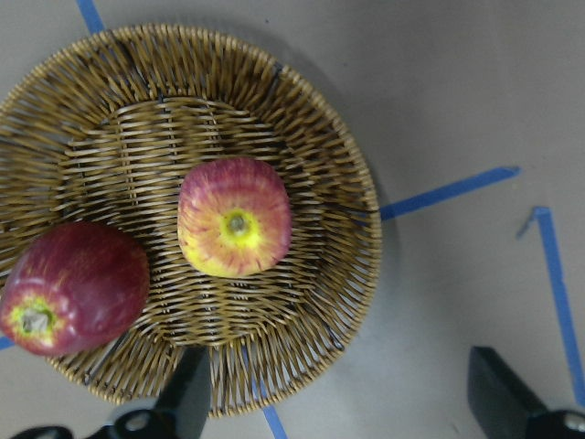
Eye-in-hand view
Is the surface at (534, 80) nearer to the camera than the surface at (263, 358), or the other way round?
The surface at (534, 80)
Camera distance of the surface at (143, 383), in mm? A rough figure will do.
314 millimeters
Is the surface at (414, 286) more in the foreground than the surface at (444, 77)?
No
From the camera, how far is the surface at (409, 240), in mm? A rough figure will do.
312 millimeters
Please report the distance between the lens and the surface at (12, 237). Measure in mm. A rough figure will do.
280 millimeters
